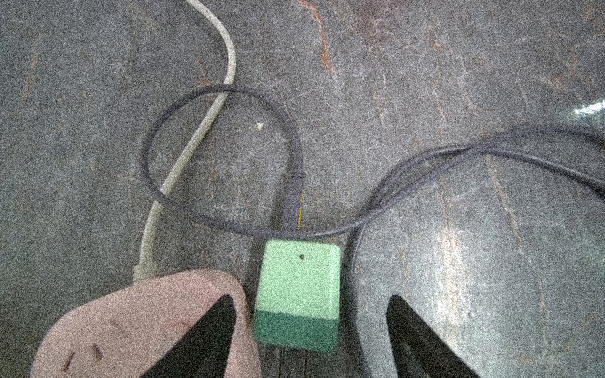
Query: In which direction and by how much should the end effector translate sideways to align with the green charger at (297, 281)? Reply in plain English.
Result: Should be 5 millimeters left.
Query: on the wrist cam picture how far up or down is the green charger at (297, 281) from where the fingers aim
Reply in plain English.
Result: About 2 millimeters up.
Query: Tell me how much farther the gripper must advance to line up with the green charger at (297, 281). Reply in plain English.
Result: Something like 11 millimeters.
